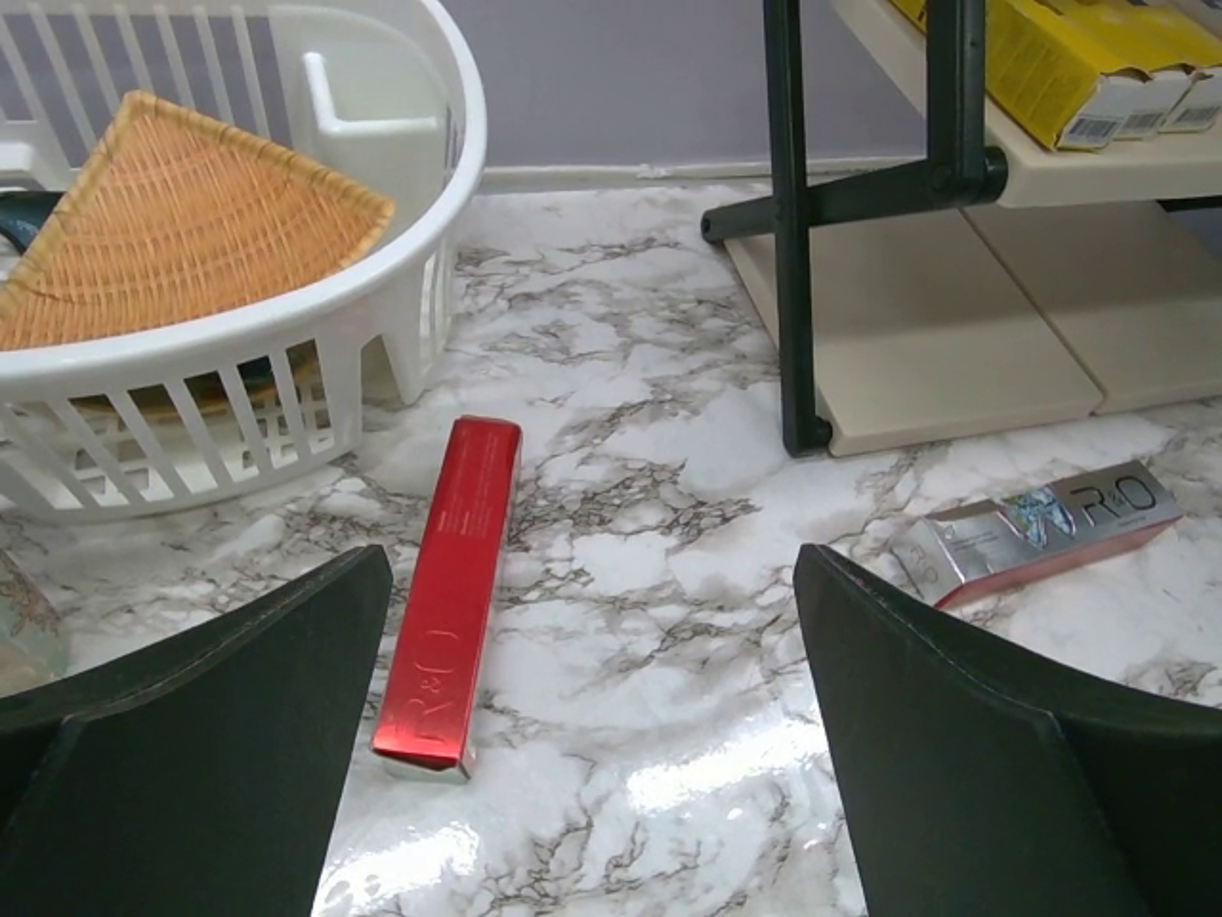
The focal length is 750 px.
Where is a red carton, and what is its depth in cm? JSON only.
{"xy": [422, 736], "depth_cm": 33.4}
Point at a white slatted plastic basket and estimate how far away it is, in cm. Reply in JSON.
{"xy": [363, 85], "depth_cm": 50.9}
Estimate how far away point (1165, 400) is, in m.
0.590
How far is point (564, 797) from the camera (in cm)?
37.2
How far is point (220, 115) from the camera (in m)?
0.518
